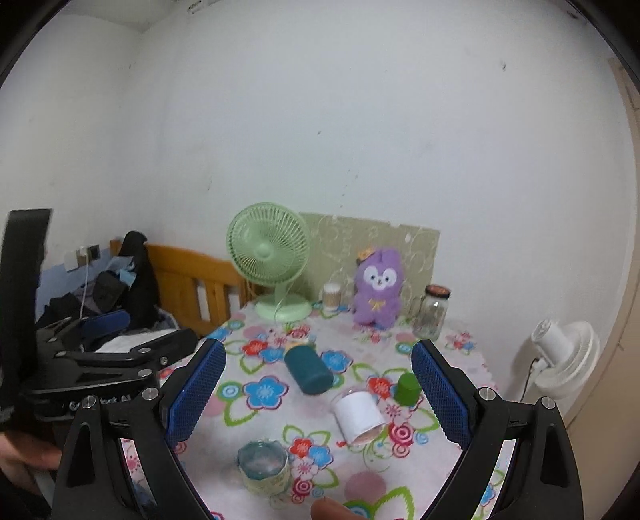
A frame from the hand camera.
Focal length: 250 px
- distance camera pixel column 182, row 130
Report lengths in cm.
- 76.6 cm
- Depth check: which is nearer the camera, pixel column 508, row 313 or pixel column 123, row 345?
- Pixel column 123, row 345
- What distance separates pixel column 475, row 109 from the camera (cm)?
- 51.2 cm
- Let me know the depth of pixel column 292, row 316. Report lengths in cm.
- 69.6 cm
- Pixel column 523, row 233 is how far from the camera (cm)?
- 57.6 cm
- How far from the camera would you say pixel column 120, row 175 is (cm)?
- 91.7 cm
